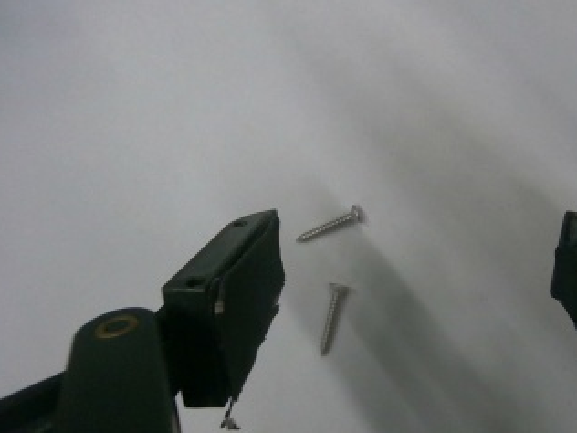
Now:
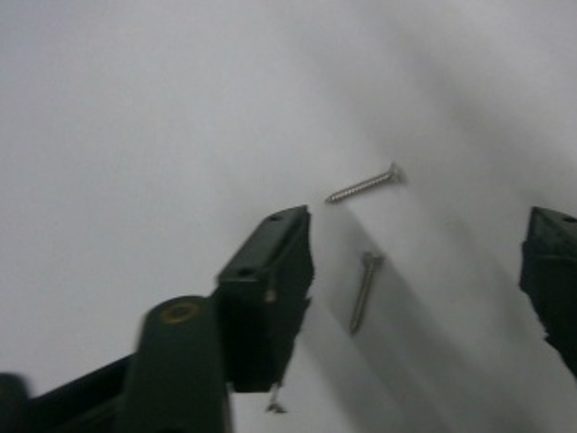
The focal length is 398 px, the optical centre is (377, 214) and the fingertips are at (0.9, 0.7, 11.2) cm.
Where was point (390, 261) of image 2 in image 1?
[355, 290]
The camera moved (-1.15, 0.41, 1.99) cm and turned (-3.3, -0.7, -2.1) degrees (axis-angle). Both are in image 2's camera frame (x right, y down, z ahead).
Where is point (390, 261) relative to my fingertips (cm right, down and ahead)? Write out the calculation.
In image 1: (355, 290)
Lens distortion: small
With the camera's turn undone = (355, 290) rotated by (3.3, 0.7, 2.1) degrees = (358, 266)
Shift in x = 358 − 390 = -32 px
Pixels from centre = 358 − 377 = -19 px
Depth = (focal length × move right − pixels from centre × move ahead) ÷ shift = (398 × (-1.15) − (-19) × 1.99) ÷ (-32) = (-457.7 − (-37.81)) ÷ (-32) = -419.89 ÷ (-32) = 13.1 cm
Right of the camera = (x − centre x) × depth ÷ focal length = (390 − 377) × 13.1 ÷ 398 = 0.4 cm
Down from the camera = (y − centre y) × depth ÷ focal length = (261 − 214) × 13.1 ÷ 398 = 1.5 cm
Offset = (right, down, depth) − fingertips = (0.4, 1.5, 13.1) − (0.9, 0.7, 11.2) = (-0.5, 0.8, 1.9) cm
Between the fingers? no
